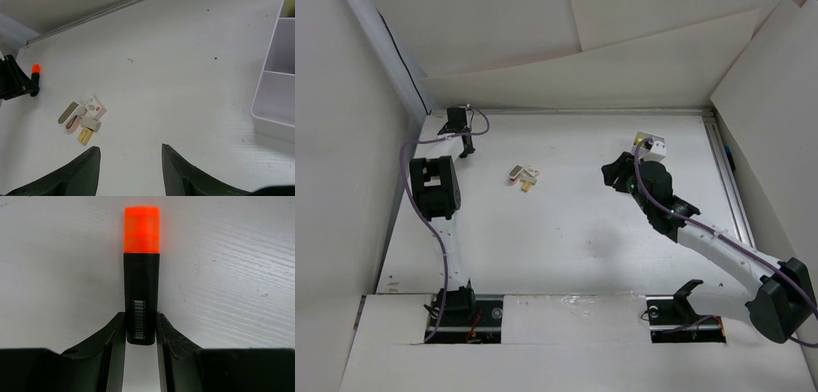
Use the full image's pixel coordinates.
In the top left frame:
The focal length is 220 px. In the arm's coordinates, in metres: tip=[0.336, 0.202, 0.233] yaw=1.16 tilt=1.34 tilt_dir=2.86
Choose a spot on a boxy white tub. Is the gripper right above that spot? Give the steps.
Boxy white tub: at (288, 102)
Going straight down, the gripper lands at: (207, 185)
Offset right in the image ~ 0.124 m
Offset up in the image ~ 0.087 m
Image right, in the arm's axes = (cos(yaw), sin(yaw)) = (cos(1.16), sin(1.16)) = (0.399, 0.917)
Image up, in the arm's axes = (-sin(yaw), cos(yaw)) = (-0.917, 0.399)
Move = offset right * image right + offset up * image up = 0.124 * (0.399, 0.917) + 0.087 * (-0.917, 0.399) = (-0.030, 0.148) m
Goal = tip + move = (0.336, 0.202) + (-0.030, 0.148) = (0.306, 0.350) m
Length of the move = sqrt((-0.030)**2 + 0.148**2) = 0.151 m
Lined up (within 0.02 m)? 0.151 >= 0.02, so no
